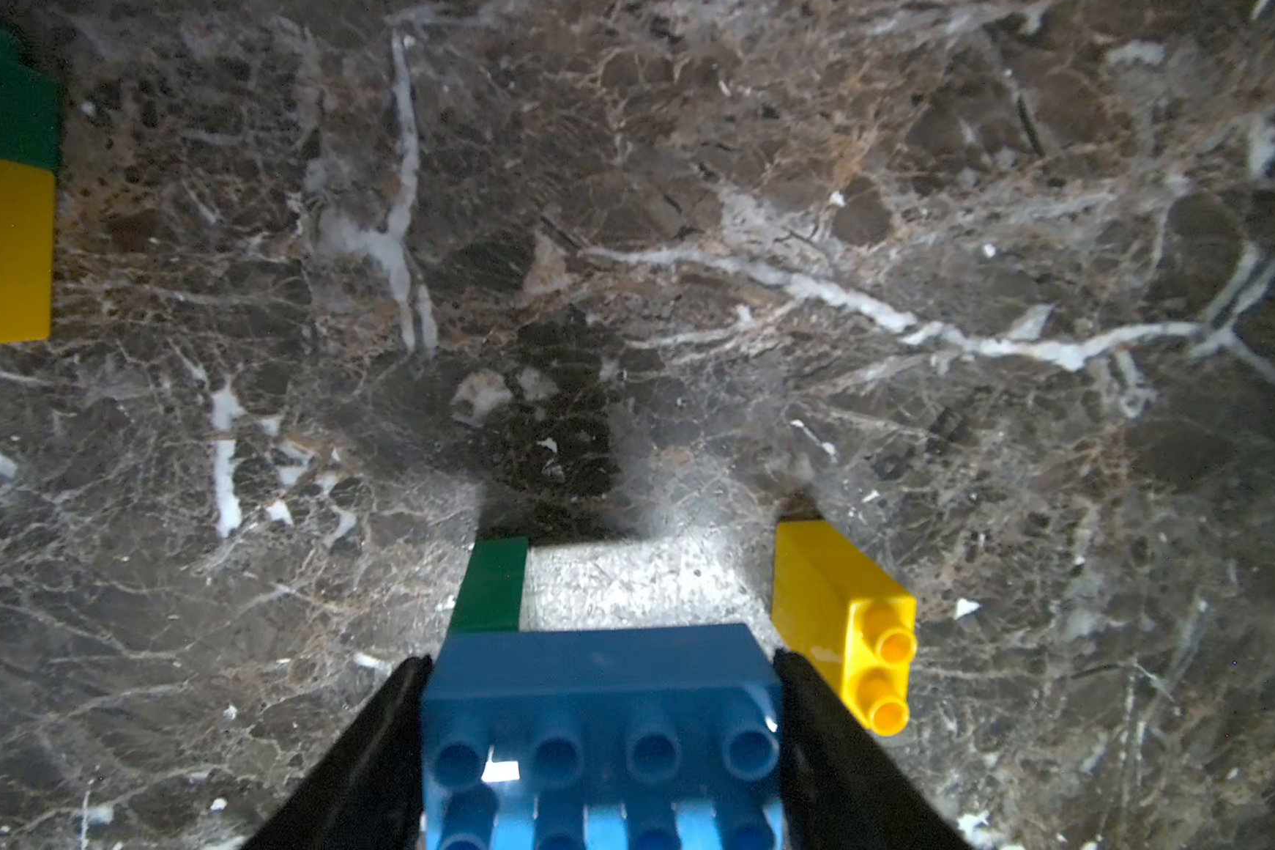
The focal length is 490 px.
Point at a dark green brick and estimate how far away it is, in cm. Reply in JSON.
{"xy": [491, 584], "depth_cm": 12.2}
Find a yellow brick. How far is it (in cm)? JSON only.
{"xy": [842, 616], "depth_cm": 11.2}
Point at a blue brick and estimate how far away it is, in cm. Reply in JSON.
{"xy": [600, 725], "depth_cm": 7.8}
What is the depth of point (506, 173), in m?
0.124
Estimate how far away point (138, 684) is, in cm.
14.2
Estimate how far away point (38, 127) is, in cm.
11.1
